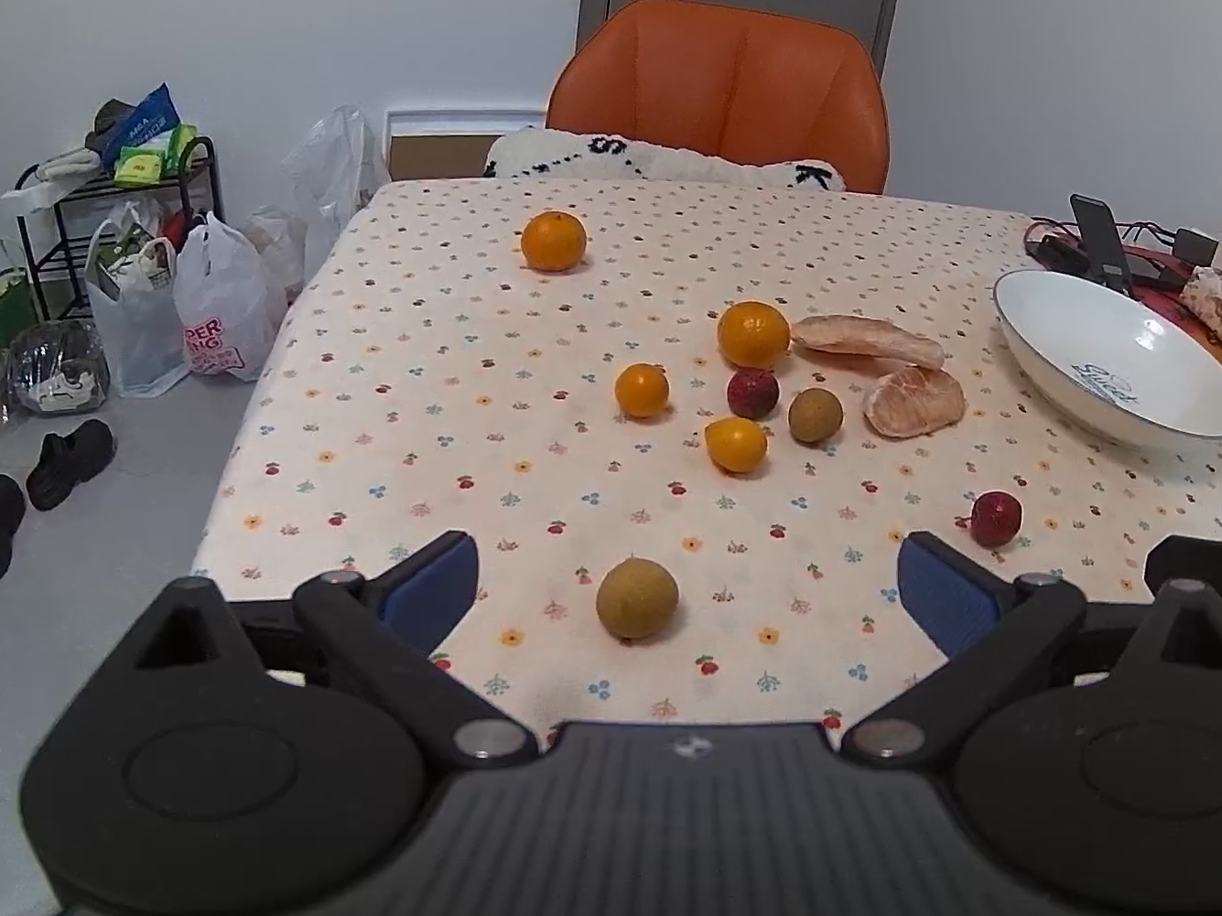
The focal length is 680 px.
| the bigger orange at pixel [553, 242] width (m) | 0.043 |
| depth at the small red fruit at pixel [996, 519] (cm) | 27.0 |
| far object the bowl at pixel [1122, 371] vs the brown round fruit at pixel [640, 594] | bowl |
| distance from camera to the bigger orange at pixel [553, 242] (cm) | 42.1 |
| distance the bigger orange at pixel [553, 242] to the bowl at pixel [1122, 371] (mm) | 412 |
